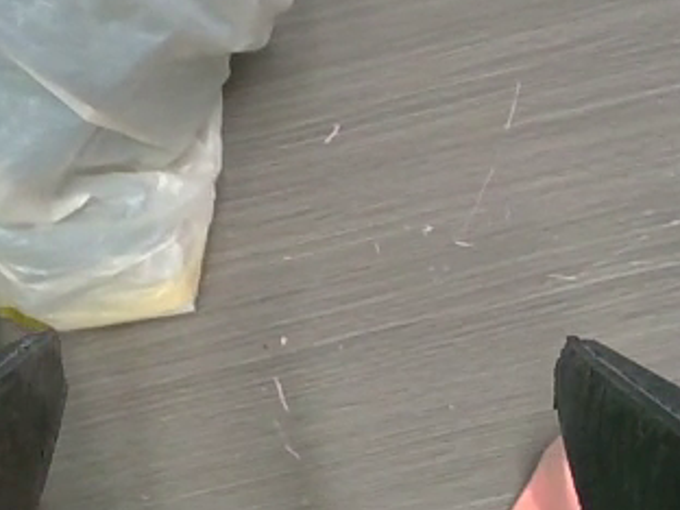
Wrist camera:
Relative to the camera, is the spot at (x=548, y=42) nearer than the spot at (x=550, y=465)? No
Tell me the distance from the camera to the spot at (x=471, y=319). 38.6 cm
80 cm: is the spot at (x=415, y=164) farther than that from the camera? No
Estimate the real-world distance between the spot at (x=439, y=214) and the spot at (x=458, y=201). 1.2 cm
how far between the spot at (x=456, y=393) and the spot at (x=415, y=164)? 11.6 cm
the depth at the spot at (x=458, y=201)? 41.2 cm
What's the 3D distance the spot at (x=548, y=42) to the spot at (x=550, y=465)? 22.1 cm
